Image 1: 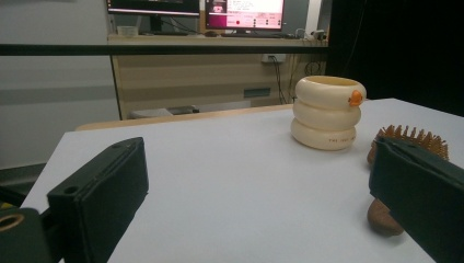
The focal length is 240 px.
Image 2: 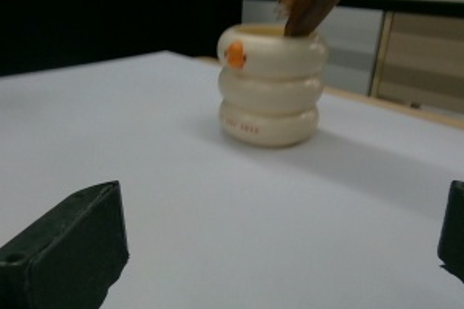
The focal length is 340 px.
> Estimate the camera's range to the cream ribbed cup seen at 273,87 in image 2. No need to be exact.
29 centimetres
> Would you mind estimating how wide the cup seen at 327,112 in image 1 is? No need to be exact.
10 centimetres
